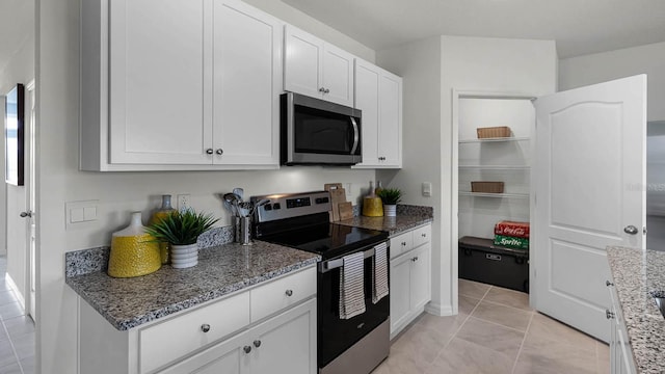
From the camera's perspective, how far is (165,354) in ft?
3.72

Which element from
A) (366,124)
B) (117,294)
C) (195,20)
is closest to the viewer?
(117,294)

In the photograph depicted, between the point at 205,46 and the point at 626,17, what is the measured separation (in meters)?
3.11

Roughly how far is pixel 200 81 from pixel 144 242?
76 cm

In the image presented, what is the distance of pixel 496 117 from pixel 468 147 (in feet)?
1.53

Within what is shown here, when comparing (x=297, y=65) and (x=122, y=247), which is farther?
(x=297, y=65)

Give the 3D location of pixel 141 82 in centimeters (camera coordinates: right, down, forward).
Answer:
(-77, -42, 136)

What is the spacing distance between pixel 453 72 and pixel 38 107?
289 centimetres

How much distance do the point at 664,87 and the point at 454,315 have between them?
9.30ft

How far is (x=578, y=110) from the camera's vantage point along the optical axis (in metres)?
2.73

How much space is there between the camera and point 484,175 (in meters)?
4.17

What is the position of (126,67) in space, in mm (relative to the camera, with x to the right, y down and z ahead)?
(-807, -470, 1312)

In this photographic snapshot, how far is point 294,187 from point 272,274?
3.48ft

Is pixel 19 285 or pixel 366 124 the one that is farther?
pixel 19 285

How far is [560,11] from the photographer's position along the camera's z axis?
2504mm

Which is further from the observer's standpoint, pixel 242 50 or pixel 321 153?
pixel 321 153

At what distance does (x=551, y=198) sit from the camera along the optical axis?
2943 millimetres

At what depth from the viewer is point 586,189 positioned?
2.68 meters

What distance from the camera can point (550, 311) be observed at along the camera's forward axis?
2969 mm

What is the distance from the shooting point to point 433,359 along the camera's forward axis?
2.33 m

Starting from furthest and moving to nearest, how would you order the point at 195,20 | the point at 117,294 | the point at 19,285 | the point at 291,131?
the point at 19,285 > the point at 291,131 > the point at 195,20 > the point at 117,294

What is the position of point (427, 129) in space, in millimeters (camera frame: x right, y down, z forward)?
(870, -528, 3068)

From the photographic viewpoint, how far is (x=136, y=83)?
1.34 metres
